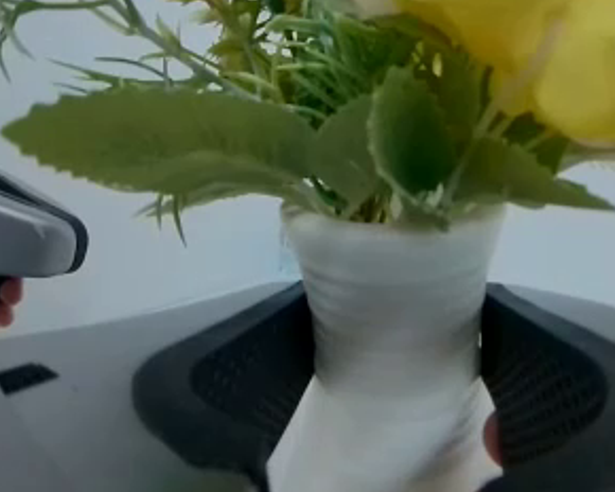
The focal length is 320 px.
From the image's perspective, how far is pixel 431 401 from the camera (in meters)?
0.094

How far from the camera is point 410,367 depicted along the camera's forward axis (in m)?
0.088

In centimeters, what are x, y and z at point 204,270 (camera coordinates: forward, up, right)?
(70.5, -5.4, -21.1)

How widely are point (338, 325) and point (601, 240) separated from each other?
0.664m

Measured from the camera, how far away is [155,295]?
0.637 metres

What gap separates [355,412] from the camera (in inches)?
4.03

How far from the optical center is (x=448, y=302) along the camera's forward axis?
0.076m

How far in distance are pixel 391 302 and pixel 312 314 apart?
0.028 metres

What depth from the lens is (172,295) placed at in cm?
66.4

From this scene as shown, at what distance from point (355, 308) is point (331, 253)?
0.052 feet

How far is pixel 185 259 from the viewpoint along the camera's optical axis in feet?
2.184

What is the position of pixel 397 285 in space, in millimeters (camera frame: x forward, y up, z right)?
(74, -10, 20)

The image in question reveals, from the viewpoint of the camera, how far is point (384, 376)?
0.300 feet

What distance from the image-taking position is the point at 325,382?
10.4 cm

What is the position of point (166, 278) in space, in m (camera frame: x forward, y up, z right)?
(0.645, -0.070, -0.267)
